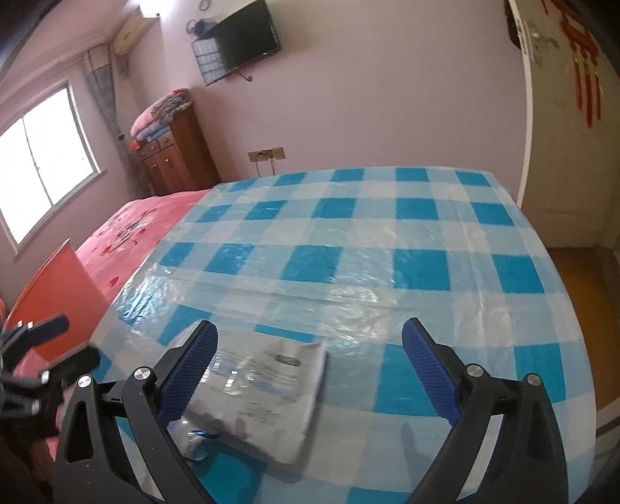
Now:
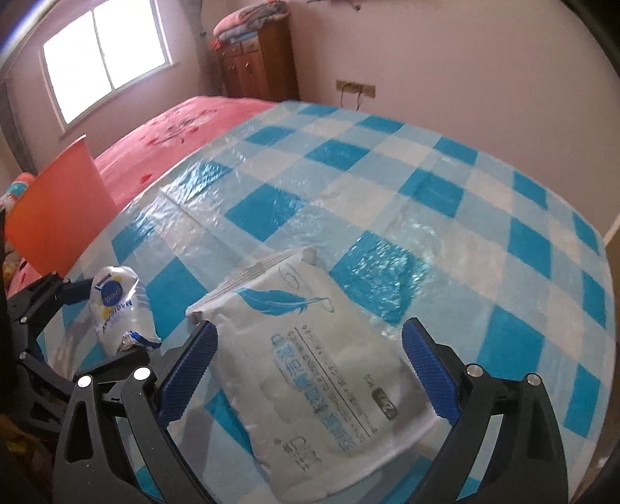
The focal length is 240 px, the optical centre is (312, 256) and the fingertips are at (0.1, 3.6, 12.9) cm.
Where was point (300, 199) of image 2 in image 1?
[250, 244]
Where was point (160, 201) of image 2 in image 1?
[149, 279]
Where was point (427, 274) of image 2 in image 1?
[342, 252]
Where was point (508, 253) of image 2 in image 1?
[397, 219]
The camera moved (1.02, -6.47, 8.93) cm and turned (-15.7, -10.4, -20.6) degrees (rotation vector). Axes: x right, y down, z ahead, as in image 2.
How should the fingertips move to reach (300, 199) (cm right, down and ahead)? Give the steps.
Match in image 1: (250, 244)
Lens distortion: small
Without the rotation = (250, 244) rotated by (15.7, 10.4, 20.6) degrees = (312, 164)
Disparity in y = 164 - 199 = -35 px
Pixels from centre = 164 - 256 = -92 px
Depth = (focal length * move down - pixels from centre * move ahead) / disparity = (240 * (-6.47) - (-92) * 8.93) / (-35) = (-1552.8 - (-821.56)) / (-35) = -731.24 / (-35) = 20.9 cm
Right of the camera ~ -1.1 cm
Down from the camera ~ -5.1 cm
From the fingertips = (right, down, depth) - fingertips = (-1.1, -5.1, 20.9) - (0.1, 3.6, 12.9) = (-1.2, -8.7, 8.0) cm
Between the fingers? no
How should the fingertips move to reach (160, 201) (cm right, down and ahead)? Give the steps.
Match in image 1: (149, 279)
Lens distortion: too large to triangulate
Depth ~ 23.8 cm
Right of the camera ~ -18.0 cm
Down from the camera ~ -6.6 cm
From the fingertips = (right, down, depth) - fingertips = (-18.0, -6.6, 23.8) - (0.1, 3.6, 12.9) = (-18.1, -10.2, 10.9) cm
Between the fingers? no
